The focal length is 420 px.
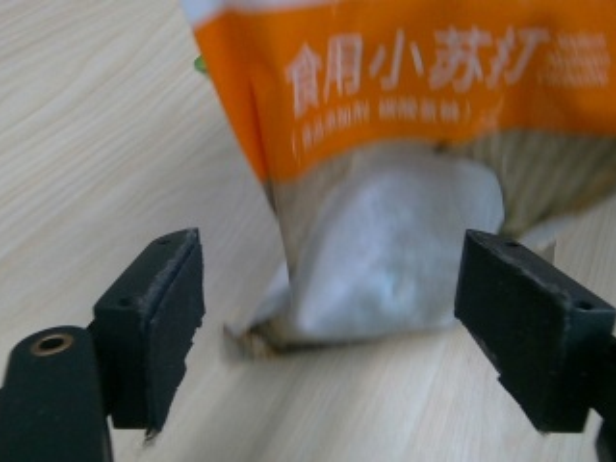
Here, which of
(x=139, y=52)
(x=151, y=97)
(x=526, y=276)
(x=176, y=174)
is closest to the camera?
(x=526, y=276)

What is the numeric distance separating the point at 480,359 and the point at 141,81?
24.2 centimetres

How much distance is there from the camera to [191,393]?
160 mm

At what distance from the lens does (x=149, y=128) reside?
0.23 meters

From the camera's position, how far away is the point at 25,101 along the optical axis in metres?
0.23

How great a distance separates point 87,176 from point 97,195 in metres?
0.01

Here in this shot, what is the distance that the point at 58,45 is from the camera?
0.26m

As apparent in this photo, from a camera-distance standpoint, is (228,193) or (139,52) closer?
(228,193)

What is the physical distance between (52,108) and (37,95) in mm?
15

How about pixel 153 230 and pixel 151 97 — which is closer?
pixel 153 230

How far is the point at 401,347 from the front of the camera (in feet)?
0.61

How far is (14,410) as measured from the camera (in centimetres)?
5.1

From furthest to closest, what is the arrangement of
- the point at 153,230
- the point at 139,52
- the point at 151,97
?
1. the point at 139,52
2. the point at 151,97
3. the point at 153,230

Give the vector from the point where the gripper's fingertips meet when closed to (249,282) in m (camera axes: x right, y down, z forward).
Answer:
(-0.033, 0.016, 0.077)

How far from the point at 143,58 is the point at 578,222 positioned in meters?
0.28

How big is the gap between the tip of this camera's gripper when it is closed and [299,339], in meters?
0.07

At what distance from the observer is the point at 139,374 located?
0.07m

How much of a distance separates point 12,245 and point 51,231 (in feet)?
0.05

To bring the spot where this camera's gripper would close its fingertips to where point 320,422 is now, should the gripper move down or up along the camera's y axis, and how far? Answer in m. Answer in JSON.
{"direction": "down", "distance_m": 0.067}

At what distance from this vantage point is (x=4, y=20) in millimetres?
265

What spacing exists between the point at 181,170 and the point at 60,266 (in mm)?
75

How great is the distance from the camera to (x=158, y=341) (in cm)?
7.1

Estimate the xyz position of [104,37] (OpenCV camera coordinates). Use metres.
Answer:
(-0.135, -0.128, 0.271)

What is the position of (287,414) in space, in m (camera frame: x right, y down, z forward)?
(-0.008, 0.072, 0.162)

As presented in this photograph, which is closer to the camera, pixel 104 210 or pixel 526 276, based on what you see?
pixel 526 276

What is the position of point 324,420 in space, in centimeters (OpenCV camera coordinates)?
(0.6, 7.4, 16.3)

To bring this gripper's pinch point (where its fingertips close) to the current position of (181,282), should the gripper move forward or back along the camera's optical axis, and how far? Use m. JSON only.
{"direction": "back", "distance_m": 0.031}
